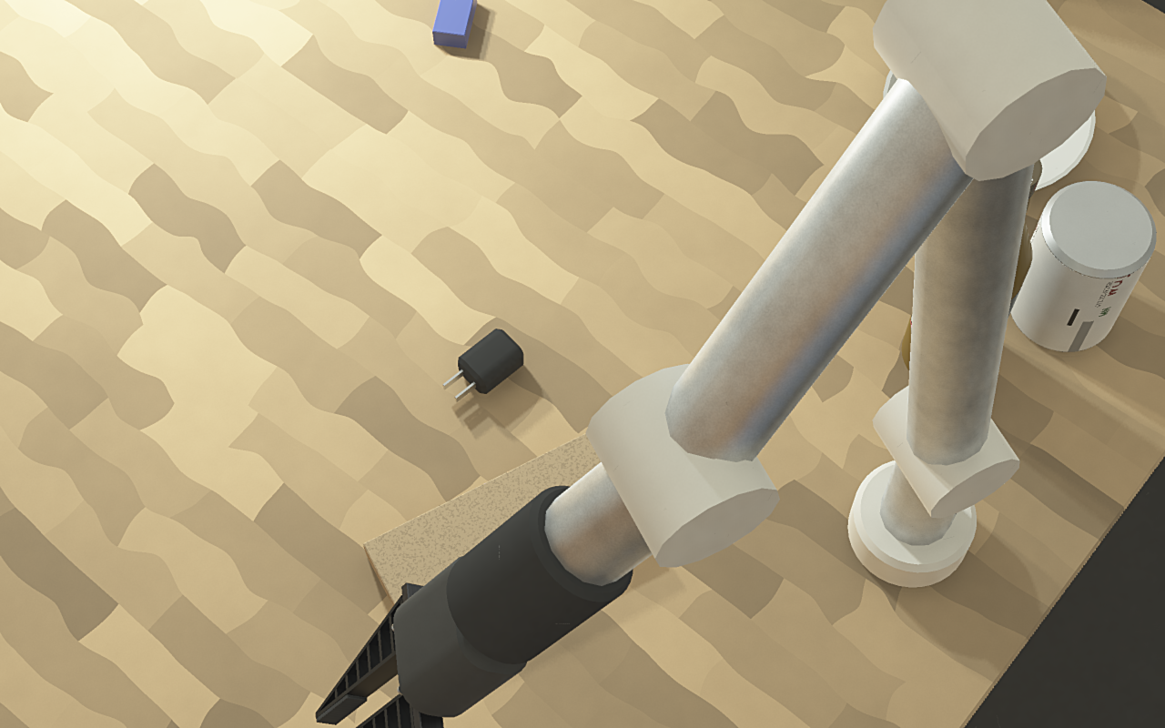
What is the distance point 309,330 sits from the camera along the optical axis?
1.23 metres

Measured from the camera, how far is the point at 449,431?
1.19 meters

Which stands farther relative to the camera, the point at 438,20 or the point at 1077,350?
the point at 438,20

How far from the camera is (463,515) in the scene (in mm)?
1139

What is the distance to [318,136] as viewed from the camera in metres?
1.30

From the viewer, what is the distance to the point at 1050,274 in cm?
114.7

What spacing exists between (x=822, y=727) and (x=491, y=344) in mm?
336

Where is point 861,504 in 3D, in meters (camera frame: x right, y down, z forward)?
(0.179, 0.090, 1.128)

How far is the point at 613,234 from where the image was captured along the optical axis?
1263mm

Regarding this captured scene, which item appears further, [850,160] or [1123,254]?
[1123,254]

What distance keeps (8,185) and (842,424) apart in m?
0.63

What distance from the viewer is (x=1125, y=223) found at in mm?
1137

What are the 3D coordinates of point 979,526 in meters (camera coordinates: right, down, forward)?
(0.262, 0.107, 1.159)

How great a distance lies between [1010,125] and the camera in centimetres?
63.2

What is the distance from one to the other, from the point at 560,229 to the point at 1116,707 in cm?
97.0

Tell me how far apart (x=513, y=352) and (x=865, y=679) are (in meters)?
0.32

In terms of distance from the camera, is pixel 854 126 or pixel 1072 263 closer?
pixel 1072 263
